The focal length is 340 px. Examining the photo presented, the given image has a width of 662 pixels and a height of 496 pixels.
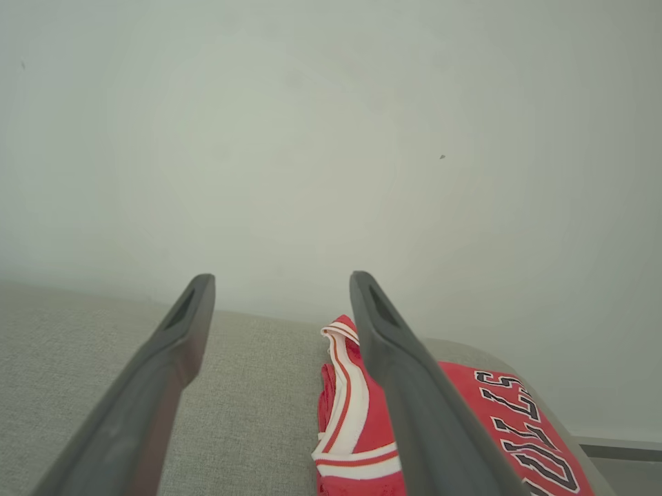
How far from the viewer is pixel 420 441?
6.3 centimetres

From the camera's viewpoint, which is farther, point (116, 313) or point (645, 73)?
point (645, 73)

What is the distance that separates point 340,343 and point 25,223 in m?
0.517

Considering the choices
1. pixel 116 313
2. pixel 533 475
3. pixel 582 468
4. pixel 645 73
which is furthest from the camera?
pixel 645 73

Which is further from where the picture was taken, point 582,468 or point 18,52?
point 18,52

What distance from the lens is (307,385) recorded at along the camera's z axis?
11.64 inches

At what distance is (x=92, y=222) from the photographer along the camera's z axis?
0.473m

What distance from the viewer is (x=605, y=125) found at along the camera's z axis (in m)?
0.472

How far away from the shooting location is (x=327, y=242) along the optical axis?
50.4 centimetres

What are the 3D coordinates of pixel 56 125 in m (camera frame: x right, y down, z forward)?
(-0.371, -0.169, 0.425)

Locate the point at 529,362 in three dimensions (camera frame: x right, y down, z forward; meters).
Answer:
(0.343, 0.199, 0.597)

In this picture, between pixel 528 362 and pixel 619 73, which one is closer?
pixel 619 73

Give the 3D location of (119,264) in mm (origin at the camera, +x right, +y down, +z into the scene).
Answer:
(-332, 24, 498)

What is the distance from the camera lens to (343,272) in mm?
522

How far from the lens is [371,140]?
459mm

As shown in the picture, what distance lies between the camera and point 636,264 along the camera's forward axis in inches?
21.39

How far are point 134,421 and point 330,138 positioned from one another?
43.7cm

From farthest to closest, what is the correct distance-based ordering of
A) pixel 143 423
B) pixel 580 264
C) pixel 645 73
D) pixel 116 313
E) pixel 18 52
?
pixel 580 264 > pixel 645 73 > pixel 18 52 > pixel 116 313 > pixel 143 423

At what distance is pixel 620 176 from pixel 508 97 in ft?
0.656

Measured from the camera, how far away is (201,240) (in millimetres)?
492

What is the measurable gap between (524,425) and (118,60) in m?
0.585

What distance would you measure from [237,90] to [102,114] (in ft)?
0.607

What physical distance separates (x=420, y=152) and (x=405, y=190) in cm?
5.2
